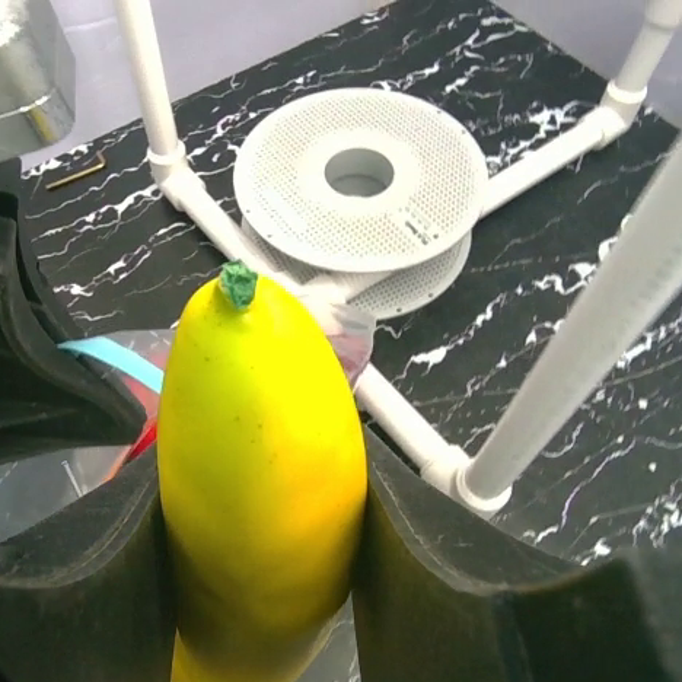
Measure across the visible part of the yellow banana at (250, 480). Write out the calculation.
Actual span ≈ 3.4 cm
Edge pixels: (159, 480), (366, 480)
Span in the image = 366 − 159 = 207 px
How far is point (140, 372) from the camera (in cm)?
21.2
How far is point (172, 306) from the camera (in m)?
0.521
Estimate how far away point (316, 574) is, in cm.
10.4
